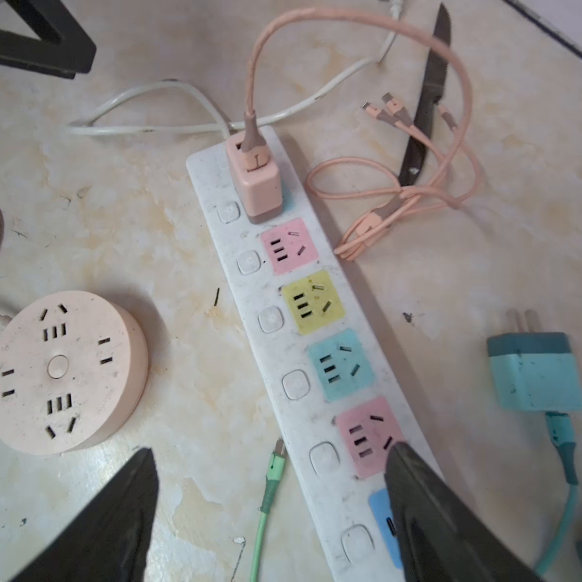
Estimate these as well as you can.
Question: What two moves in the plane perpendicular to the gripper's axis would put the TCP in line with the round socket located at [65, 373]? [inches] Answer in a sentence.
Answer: To line the gripper up with the round socket located at [65, 373] in its own frame, it should move 5.5 in left and 2.4 in down.

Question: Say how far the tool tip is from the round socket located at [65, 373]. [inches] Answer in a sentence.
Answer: The gap between the jaw tips and the round socket located at [65, 373] is about 7.2 in.

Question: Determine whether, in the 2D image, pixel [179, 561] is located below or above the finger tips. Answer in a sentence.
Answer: Pixel [179, 561] appears below the finger tips in the 2D image.

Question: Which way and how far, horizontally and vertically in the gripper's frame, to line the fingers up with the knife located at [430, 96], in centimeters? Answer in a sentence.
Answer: To center the knife located at [430, 96] on the tool axis, the gripper moves 14.2 cm right and 9.5 cm up.

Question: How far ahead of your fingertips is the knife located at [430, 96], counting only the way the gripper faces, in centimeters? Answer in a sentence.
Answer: Measured along the approach axis, the fingertips are short of the knife located at [430, 96] by 27.5 cm.

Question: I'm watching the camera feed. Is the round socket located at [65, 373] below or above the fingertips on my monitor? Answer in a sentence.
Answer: In the camera image, the round socket located at [65, 373] is above the fingertips.

